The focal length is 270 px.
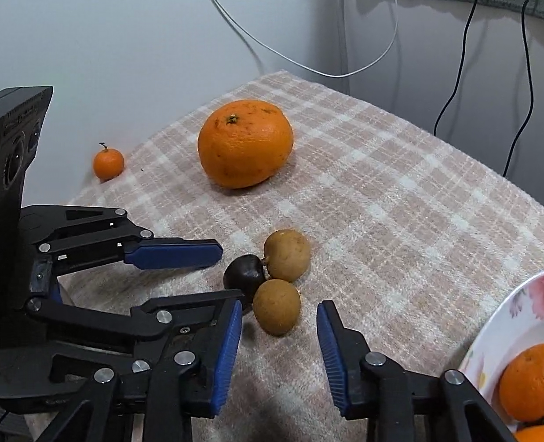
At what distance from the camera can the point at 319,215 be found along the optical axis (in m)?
0.177

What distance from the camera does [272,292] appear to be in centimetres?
12.9

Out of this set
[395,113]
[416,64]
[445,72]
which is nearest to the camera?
[445,72]

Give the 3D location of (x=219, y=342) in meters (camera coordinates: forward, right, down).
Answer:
(0.083, -0.018, 0.040)

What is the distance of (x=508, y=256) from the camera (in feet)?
0.422

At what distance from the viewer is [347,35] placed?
38.3 centimetres

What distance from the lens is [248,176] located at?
185 mm

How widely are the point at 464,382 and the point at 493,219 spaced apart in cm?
14.6

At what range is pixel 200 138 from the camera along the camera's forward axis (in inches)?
7.52

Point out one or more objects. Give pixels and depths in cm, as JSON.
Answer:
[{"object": "dark fruit", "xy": [244, 272], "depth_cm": 14.2}, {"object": "large orange", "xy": [245, 142], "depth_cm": 17.2}, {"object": "small tangerine", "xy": [108, 163], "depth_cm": 24.9}]

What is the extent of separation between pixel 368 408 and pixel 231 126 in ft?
0.566

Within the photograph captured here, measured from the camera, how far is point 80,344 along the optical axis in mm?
82

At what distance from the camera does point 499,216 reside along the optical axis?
0.147 metres

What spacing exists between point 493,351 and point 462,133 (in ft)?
1.229

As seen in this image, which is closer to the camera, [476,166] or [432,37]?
[476,166]

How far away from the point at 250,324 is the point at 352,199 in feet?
0.345

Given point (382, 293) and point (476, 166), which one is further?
point (476, 166)

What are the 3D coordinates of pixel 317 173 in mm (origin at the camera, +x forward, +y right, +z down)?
(201, 34, -36)
